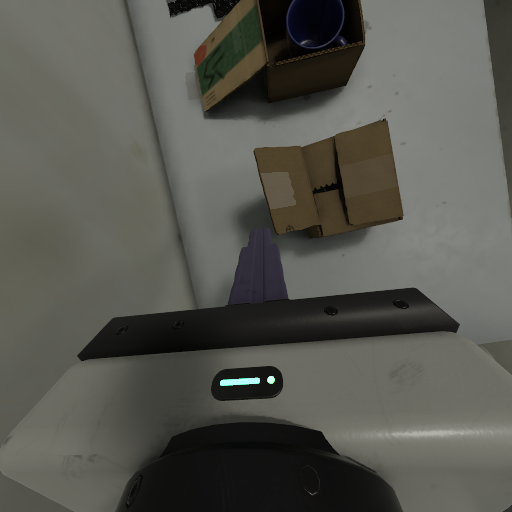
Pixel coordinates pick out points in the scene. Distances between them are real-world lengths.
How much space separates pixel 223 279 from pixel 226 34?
41.0cm

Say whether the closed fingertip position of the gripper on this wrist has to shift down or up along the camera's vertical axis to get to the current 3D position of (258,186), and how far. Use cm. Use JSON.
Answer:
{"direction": "up", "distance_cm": 11.5}

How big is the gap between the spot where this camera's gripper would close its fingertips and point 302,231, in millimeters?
183

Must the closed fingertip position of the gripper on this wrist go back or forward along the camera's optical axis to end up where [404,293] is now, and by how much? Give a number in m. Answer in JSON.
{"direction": "back", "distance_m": 0.135}

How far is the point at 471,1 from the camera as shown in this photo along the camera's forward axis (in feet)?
1.042

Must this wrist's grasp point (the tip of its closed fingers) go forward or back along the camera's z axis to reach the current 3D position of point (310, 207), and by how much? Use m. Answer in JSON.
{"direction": "forward", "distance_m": 0.064}

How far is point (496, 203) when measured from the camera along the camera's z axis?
0.337 meters

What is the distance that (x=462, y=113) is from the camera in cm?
33.1

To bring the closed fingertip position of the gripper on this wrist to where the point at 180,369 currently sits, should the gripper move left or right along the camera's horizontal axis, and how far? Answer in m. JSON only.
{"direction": "left", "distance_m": 0.028}

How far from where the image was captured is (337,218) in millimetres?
283

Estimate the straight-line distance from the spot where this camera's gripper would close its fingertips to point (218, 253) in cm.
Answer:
19.5

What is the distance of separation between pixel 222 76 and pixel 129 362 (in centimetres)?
42.4

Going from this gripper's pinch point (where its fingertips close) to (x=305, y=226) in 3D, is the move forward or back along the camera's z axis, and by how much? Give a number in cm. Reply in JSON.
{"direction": "forward", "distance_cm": 5.6}

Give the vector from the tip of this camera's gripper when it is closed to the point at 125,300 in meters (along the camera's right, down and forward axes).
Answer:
(-0.157, 0.070, 0.014)

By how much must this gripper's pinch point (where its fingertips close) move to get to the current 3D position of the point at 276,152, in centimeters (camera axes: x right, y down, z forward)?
(2.1, -11.7, 4.3)

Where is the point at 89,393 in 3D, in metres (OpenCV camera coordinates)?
(-0.048, 0.039, 0.055)

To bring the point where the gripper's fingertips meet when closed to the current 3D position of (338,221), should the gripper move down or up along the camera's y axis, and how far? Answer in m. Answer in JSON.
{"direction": "up", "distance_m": 0.032}

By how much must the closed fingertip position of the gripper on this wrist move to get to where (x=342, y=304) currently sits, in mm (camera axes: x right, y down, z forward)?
(27, 37, -136)

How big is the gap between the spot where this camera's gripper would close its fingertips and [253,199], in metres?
0.187

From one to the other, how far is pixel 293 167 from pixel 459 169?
31.9cm
